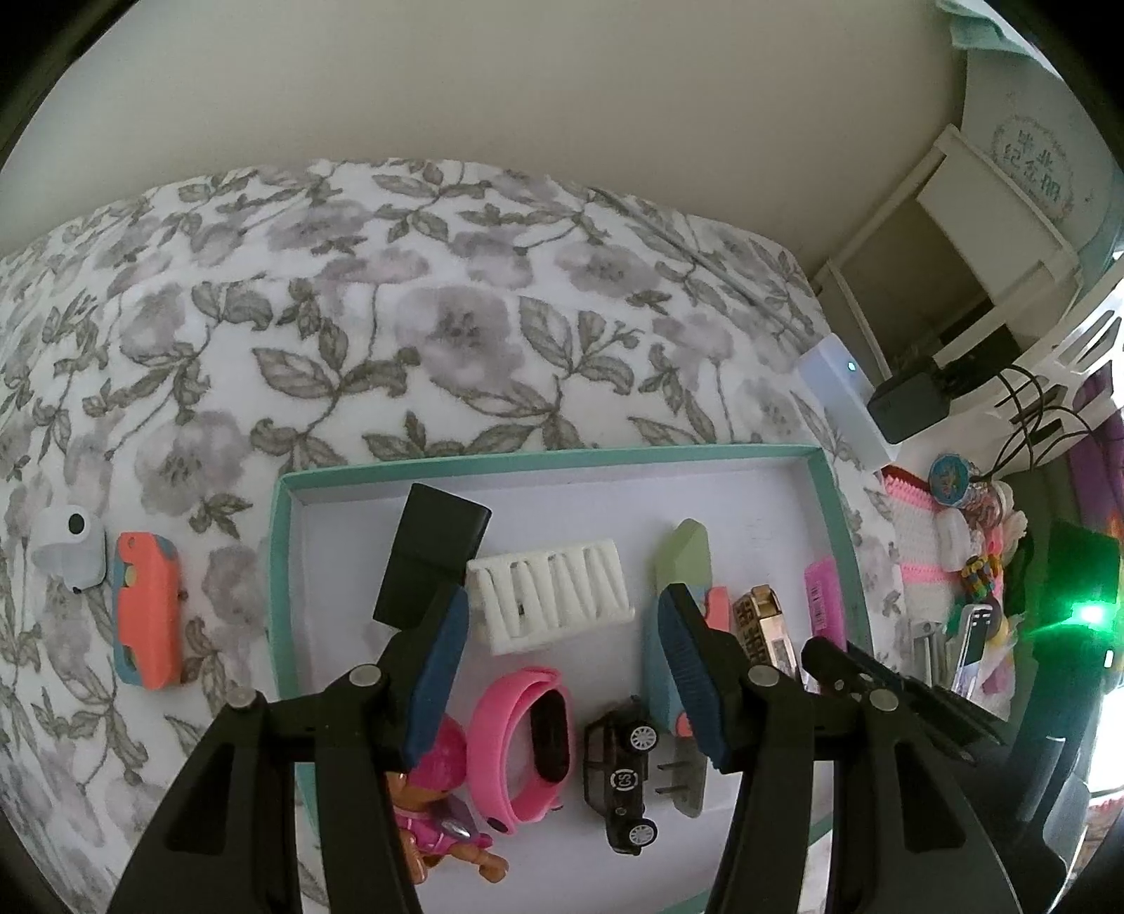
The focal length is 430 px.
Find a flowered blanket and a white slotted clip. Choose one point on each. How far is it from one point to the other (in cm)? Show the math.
Flowered blanket: at (204, 337), depth ≈ 17.5 cm
White slotted clip: at (540, 597), depth ≈ 13.5 cm
Difference in the image plane ≈ 23.2 cm
Depth difference = 17.5 - 13.5 = 4.0 cm
Total distance = sqrt(difference in the image plane^2 + depth difference^2) = sqrt(23.2^2 + 4.0^2) = 23.5 cm
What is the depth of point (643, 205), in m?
0.32
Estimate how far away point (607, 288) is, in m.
0.26
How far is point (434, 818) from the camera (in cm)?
11.5
